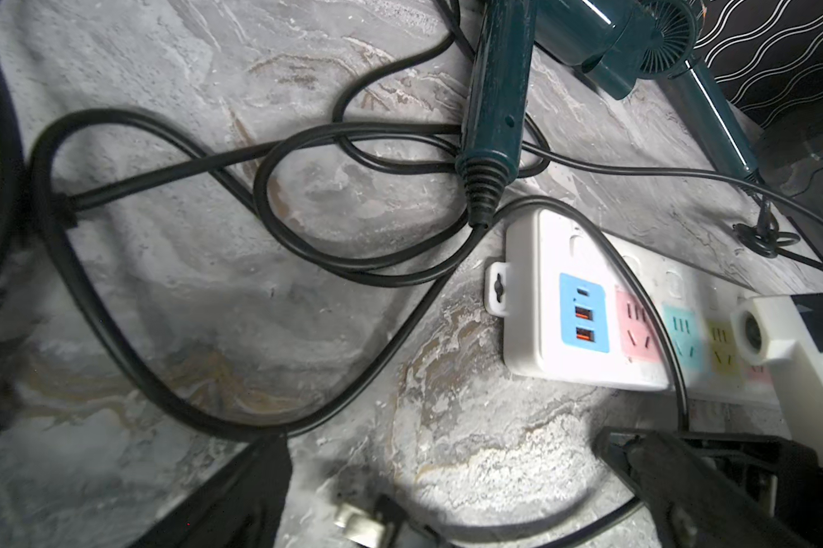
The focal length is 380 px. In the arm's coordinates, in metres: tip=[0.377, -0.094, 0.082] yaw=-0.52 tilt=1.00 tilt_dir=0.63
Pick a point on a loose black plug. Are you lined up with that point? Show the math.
Loose black plug: at (398, 540)
Going straight down, the gripper lands at: (374, 439)
Error right in the picture ≈ 0.000 m
Error up in the picture ≈ -0.026 m
Picture right, in the arm's axes = (cos(yaw), sin(yaw)) = (cos(-0.52), sin(-0.52)) = (0.868, -0.497)
Picture up, in the arm's axes = (-sin(yaw), cos(yaw)) = (0.497, 0.868)
Move = error right * picture right + error up * picture up = 0.000 * (0.868, -0.497) + (-0.026) * (0.497, 0.868) = (-0.013, -0.023) m
Goal = tip + move = (0.377, -0.094) + (-0.013, -0.023) = (0.364, -0.117) m
Distance to move = sqrt((-0.013)^2 + (-0.023)^2) = 0.026 m
Lined up (within 0.02 m)? 0.026 >= 0.02, so no
